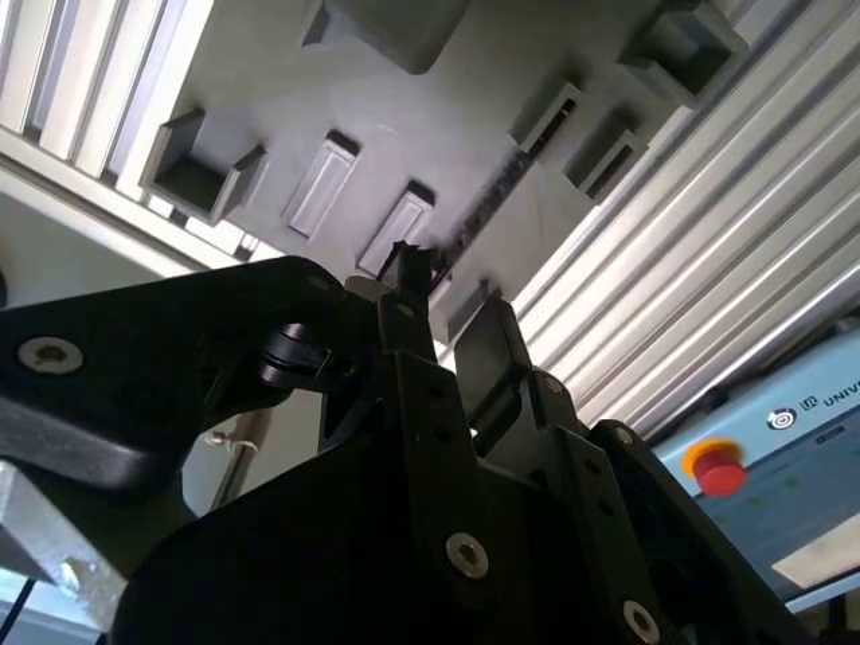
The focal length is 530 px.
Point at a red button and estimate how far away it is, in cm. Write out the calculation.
Location: (718, 470)
Edges: (709, 452), (730, 493)
Apparent size = √((730 − 709)² + (493 − 452)²) = 46 px
Actual size ≈ 2.9 cm
Distance from the camera = focal length × actual size / apparent size = 530 × 2.9 / 46 = 33.4 cm
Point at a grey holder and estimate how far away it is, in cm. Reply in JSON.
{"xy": [204, 194], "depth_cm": 26.1}
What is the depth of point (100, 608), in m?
0.061
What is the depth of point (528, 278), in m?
0.308
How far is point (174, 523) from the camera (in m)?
0.066
